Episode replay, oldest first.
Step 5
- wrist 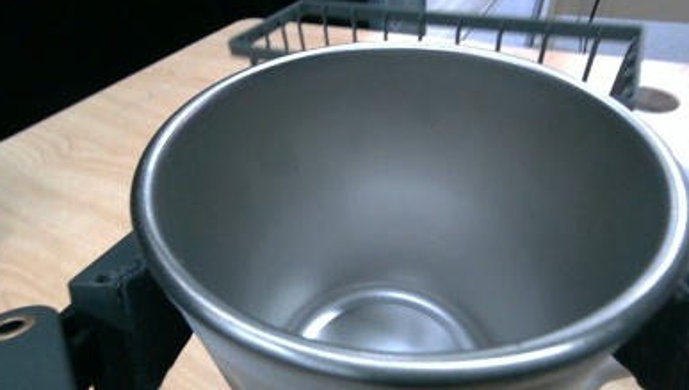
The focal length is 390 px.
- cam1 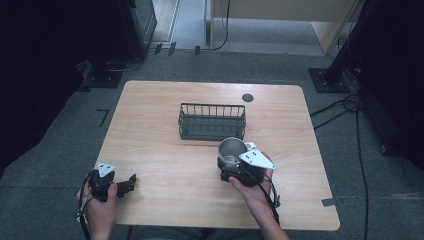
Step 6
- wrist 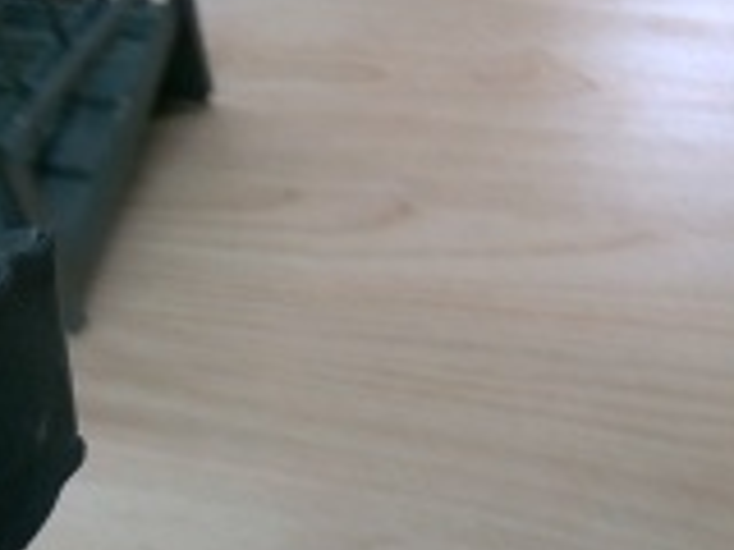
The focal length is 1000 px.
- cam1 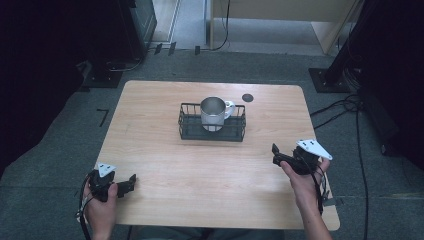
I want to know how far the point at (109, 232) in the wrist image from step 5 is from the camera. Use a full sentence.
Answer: In camera coordinates, the point at (109, 232) in the wrist image from step 5 has a depth of 0.282 metres.
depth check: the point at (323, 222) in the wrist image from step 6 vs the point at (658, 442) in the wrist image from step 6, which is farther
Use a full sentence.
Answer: Of the pair the point at (323, 222) in the wrist image from step 6 and the point at (658, 442) in the wrist image from step 6, the one farther out is the point at (323, 222) in the wrist image from step 6.
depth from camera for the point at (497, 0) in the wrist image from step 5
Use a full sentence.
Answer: The distance from the camera to the point at (497, 0) in the wrist image from step 5 comes out to 2.504 metres.
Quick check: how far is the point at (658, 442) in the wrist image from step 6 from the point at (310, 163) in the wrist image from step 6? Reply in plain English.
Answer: Straight-line distance, the point at (658, 442) in the wrist image from step 6 to the point at (310, 163) in the wrist image from step 6: 0.129 metres.
